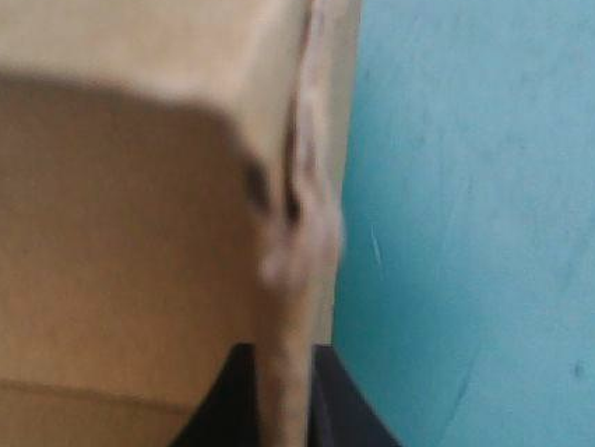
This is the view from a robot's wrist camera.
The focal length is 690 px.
From where this photo was taken, how far away is the spot at 423,115? Answer: Approximately 22.6cm
What's the extra depth of the spot at 585,63 beyond the spot at 323,396? Answer: Approximately 12.1cm
What distance separates the spot at 362,377 from the camera? Answer: Approximately 22.9cm
Camera distance of the spot at 553,70? Answer: Approximately 22.2cm
In the actual world, the spot at 553,70 is how far from the spot at 323,396? Answer: Approximately 16.2cm
what's the real distance the spot at 423,115 to the spot at 419,204 Answer: Approximately 2.9cm
Please estimate how far the spot at 585,63 lies from the spot at 362,377. Answer: Approximately 12.3cm
Give the depth of the spot at 380,281 relative to the camera. Answer: Approximately 22.9cm
